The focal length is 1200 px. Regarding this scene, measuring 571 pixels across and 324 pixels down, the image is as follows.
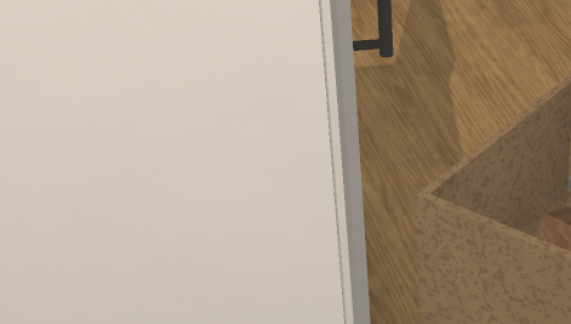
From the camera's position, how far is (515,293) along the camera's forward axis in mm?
782

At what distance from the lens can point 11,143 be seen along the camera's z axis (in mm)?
593

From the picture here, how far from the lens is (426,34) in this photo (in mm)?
1468

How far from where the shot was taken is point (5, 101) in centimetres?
57.9

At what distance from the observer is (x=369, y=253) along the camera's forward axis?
3.657 feet

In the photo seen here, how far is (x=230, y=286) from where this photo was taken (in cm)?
64.0

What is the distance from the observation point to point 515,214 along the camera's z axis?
91.4 centimetres

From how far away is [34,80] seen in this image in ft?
1.879
